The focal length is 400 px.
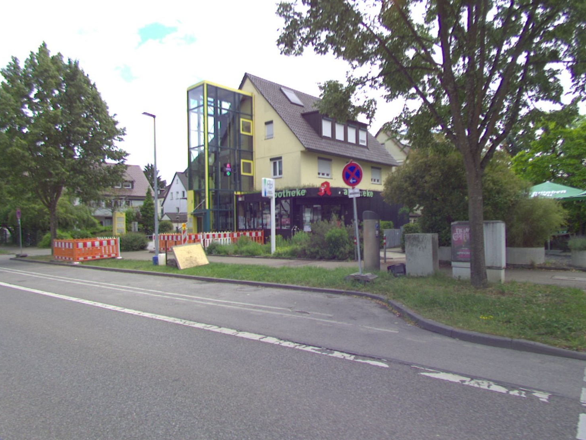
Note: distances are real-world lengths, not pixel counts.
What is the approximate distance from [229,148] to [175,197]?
154 feet

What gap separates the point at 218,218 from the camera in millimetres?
25943

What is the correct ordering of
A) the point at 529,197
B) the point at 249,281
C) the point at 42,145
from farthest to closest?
the point at 42,145 → the point at 529,197 → the point at 249,281

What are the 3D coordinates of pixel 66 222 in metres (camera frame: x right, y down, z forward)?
(-21.85, 0.27, 38.33)

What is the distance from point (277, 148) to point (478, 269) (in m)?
19.9

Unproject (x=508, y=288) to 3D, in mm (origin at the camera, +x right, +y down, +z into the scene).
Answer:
(4177, 1286, 7767)

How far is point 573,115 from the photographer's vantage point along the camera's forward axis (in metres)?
10.0

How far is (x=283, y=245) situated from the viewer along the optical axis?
20.5m

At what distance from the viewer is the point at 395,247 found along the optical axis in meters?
23.6

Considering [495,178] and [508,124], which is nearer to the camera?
[508,124]

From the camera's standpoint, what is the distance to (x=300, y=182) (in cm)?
2536

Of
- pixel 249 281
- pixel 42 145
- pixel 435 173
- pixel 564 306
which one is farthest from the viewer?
pixel 42 145

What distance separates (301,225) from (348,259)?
8.42 m

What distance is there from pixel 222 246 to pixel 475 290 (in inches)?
573

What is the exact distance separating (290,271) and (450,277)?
4.72 m

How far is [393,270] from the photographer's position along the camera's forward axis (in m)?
12.3

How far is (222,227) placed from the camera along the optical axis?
28482 mm

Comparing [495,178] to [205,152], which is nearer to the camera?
[495,178]

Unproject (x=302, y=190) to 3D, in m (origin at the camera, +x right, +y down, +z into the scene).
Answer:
(0.54, -1.62, 22.56)

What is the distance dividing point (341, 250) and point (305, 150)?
10.9 meters

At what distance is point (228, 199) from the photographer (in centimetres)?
2717

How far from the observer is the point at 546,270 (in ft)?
36.3

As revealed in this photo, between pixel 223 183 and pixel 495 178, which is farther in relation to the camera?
pixel 223 183
